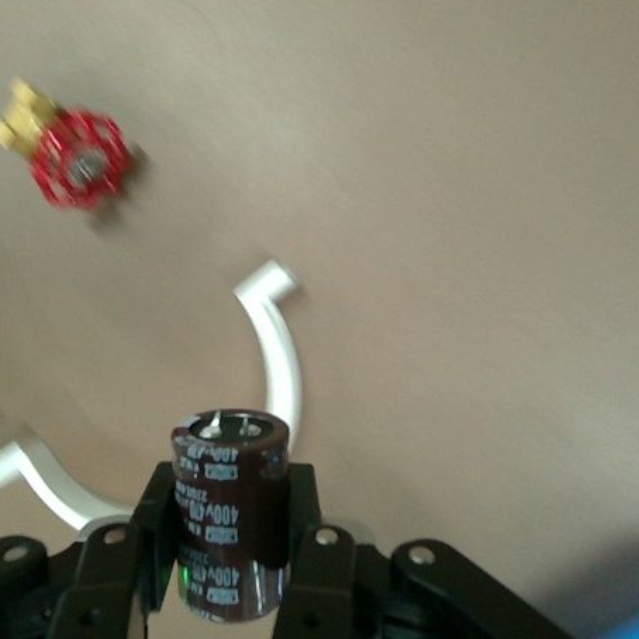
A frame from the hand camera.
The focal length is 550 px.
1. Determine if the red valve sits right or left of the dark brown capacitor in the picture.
Left
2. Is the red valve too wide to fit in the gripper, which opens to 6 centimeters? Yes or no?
No
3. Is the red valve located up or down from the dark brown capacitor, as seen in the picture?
Up
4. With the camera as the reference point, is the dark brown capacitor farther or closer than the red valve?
Closer
